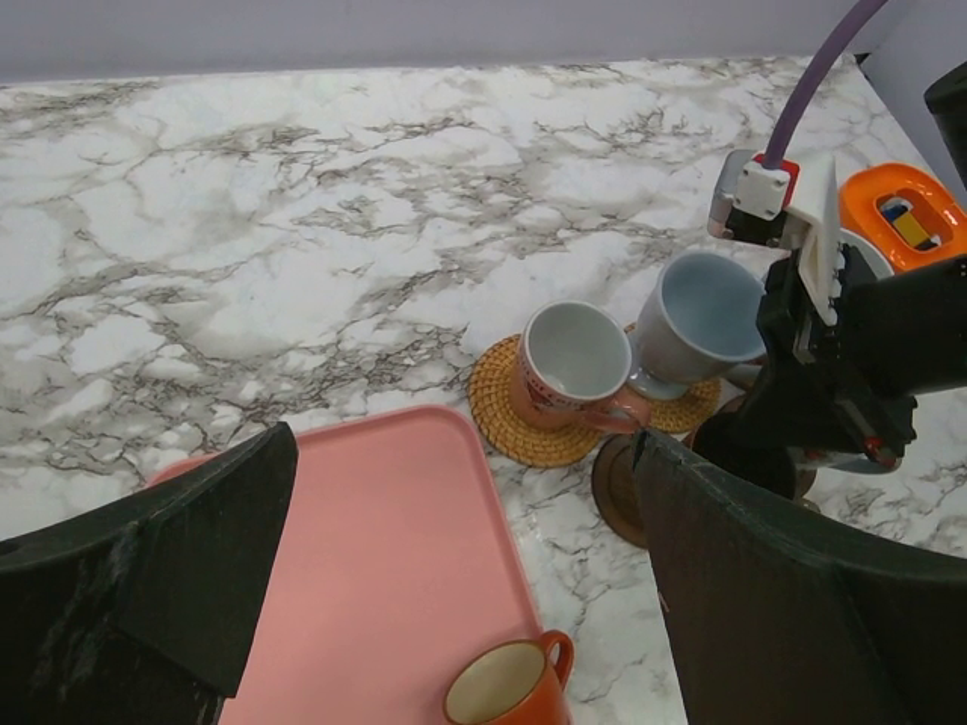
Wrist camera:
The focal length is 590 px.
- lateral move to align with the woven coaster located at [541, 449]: 1.8 in right.
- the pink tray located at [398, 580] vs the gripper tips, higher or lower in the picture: Lower.
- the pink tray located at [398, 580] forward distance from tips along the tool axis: 2.2 in.
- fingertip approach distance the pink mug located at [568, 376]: 6.8 in.
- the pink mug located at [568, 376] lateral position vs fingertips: 2.4 in right.
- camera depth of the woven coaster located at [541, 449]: 16.8 in.
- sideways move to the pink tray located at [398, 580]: 2.0 in left.
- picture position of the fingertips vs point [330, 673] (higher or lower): Higher.
